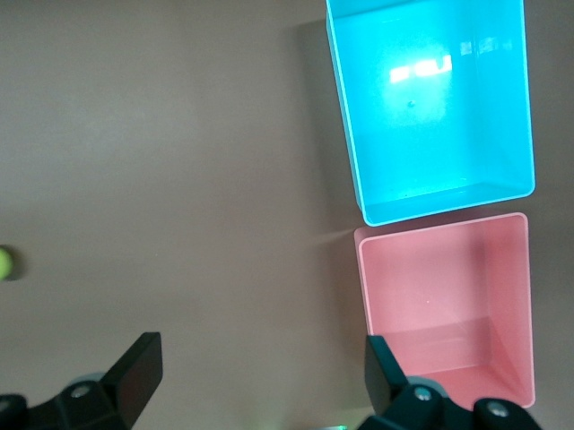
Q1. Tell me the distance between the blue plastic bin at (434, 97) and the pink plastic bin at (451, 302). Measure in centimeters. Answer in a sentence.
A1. The pink plastic bin at (451, 302) lies at a distance from the blue plastic bin at (434, 97) of about 35 centimeters.

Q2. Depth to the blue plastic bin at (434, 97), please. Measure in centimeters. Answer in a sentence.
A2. Looking through the camera, the blue plastic bin at (434, 97) is about 54 centimeters away.

